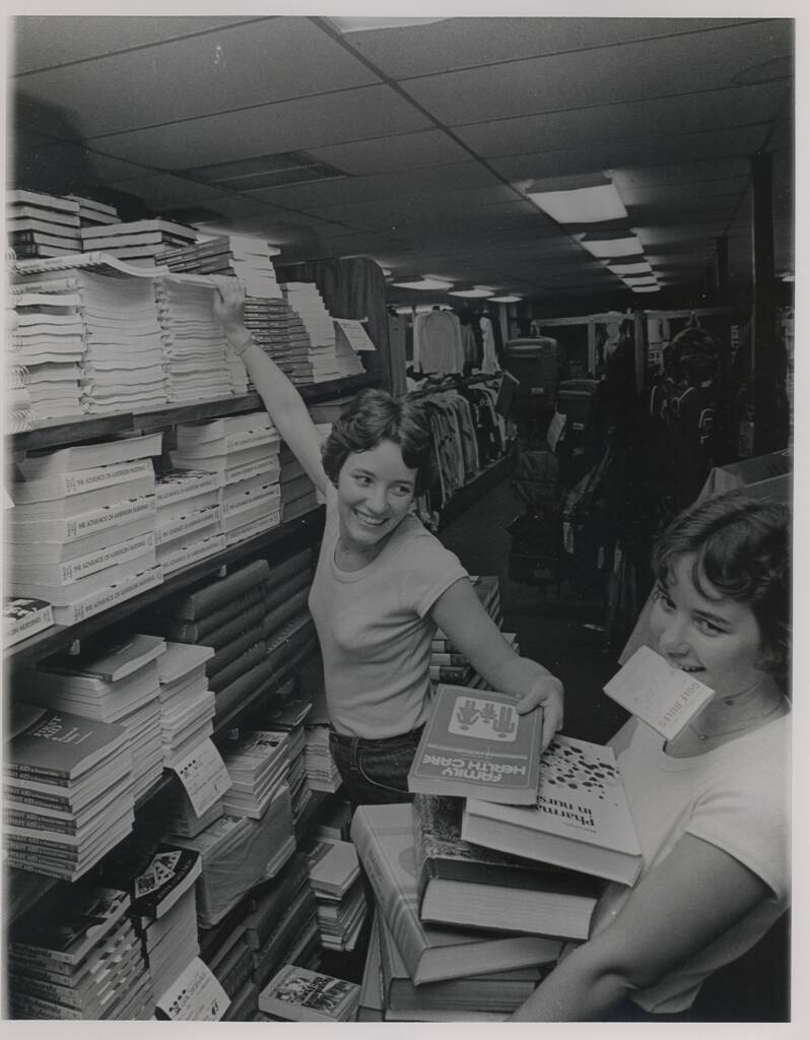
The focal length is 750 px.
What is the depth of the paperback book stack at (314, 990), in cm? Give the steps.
Edge pixels: (261, 992), (356, 1018)
Physical span ≈ 27.1 cm
Span in the image = sqrt((356 - 261)^2 + (1018 - 992)^2) = 98 px
Distance from the camera = focal length * physical span / span in the image = 750 * 27.1 / 98 = 207.4 cm
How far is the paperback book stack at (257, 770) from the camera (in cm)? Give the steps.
Edge pixels: (257, 731), (257, 819)
Physical span ≈ 25.1 cm
Span in the image = 819 - 731 = 88 px
Distance from the camera = focal length * physical span / span in the image = 750 * 25.1 / 88 = 213.9 cm
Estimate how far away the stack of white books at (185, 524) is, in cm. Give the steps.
Edge pixels: (173, 471), (183, 571)
Physical span ≈ 23.8 cm
Span in the image = sqrt((183 - 173)^2 + (571 - 471)^2) = 100 px
Distance from the camera = focal length * physical span / span in the image = 750 * 23.8 / 100 = 178.5 cm
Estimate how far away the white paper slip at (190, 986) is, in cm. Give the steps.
Edge pixels: (156, 1002), (230, 1002)
Physical span ≈ 17.2 cm
Span in the image = 230 - 156 = 74 px
Distance from the camera = focal length * physical span / span in the image = 750 * 17.2 / 74 = 174.3 cm
